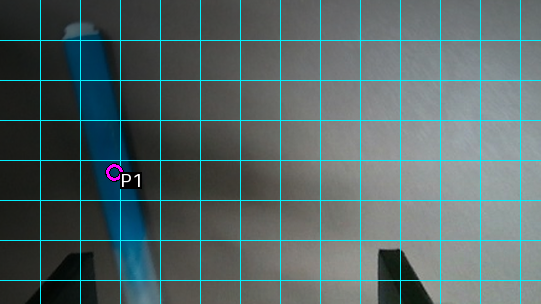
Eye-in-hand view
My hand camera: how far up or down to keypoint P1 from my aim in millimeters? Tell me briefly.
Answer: Move 19 mm up.
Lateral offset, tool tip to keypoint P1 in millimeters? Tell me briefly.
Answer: From here, 53 mm left.
